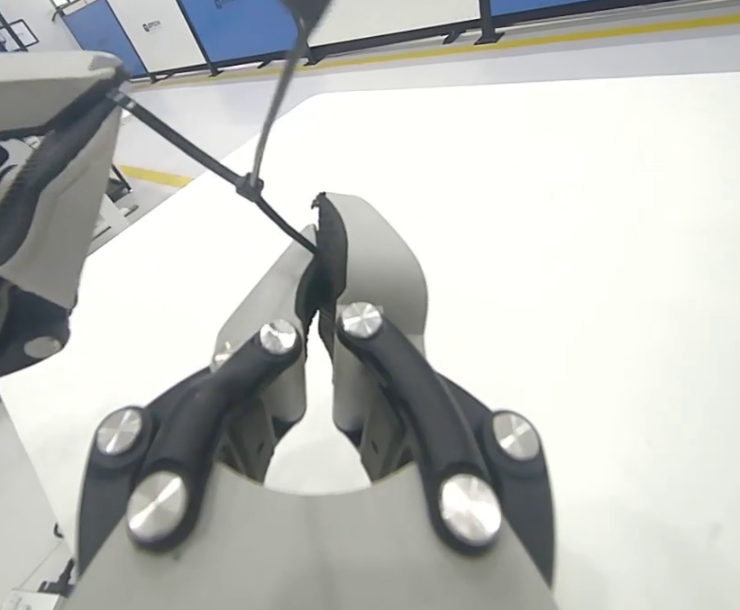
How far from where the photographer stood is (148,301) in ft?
1.26

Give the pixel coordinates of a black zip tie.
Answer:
(196, 150)

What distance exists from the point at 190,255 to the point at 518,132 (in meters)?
0.36

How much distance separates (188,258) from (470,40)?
86.00 inches

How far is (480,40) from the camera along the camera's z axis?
73.89 inches

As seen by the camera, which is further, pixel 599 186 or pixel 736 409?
pixel 599 186

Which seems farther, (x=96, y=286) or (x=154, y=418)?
(x=96, y=286)

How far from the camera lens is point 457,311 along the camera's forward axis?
0.28m

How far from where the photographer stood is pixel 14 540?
3.552ft

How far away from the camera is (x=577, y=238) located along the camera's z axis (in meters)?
0.29

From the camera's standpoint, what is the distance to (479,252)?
12.24 inches

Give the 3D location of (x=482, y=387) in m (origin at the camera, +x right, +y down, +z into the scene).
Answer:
(0.063, 0.044, 0.247)

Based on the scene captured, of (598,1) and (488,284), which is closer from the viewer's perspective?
(488,284)

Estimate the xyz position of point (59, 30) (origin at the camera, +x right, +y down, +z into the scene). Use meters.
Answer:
(-2.815, -2.471, 3.061)

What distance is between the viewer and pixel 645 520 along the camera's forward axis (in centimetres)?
19.3

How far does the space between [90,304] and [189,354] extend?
0.554ft

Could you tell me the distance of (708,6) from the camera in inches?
55.32

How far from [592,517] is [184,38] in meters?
3.78
